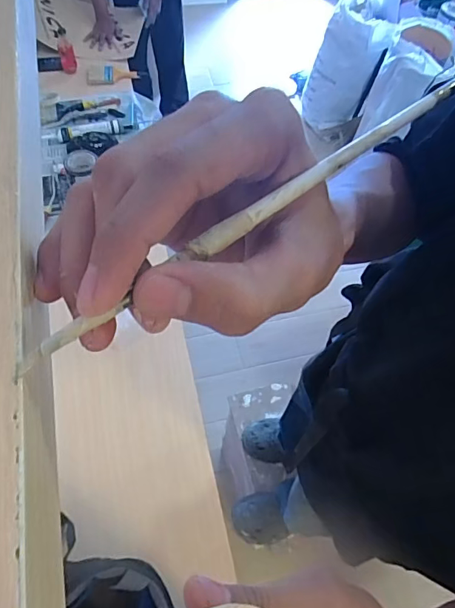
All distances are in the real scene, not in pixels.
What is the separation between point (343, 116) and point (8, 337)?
9.123 ft

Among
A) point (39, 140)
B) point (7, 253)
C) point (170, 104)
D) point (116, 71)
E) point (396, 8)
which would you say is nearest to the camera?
point (7, 253)

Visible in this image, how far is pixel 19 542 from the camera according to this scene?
10.6cm

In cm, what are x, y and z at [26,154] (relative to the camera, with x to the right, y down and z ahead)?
(-67.0, -50.1, 149.2)

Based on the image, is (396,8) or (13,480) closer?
(13,480)

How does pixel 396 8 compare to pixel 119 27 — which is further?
pixel 396 8

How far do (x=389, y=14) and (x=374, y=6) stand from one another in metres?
0.10

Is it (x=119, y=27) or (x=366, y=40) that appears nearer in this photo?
(x=119, y=27)

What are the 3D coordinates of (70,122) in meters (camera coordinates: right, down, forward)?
(-0.549, -0.638, 1.559)

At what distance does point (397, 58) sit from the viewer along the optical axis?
1920 millimetres

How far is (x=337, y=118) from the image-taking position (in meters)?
2.60

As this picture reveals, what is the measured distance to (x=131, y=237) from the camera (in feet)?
0.39

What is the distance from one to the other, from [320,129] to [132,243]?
2809 mm

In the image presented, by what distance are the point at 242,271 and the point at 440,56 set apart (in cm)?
220.9

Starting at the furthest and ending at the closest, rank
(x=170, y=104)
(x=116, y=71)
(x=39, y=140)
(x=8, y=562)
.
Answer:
(x=170, y=104) → (x=116, y=71) → (x=39, y=140) → (x=8, y=562)

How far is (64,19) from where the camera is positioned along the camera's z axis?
5.844ft

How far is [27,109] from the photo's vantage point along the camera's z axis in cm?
153.8

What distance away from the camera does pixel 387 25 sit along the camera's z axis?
2119 millimetres

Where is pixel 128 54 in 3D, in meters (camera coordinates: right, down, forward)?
(-0.400, -1.014, 1.785)

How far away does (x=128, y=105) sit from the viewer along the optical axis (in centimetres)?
163.6

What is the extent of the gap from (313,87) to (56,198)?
1.73 m

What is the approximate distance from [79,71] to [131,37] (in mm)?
280

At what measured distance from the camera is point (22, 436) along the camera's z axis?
0.12 m
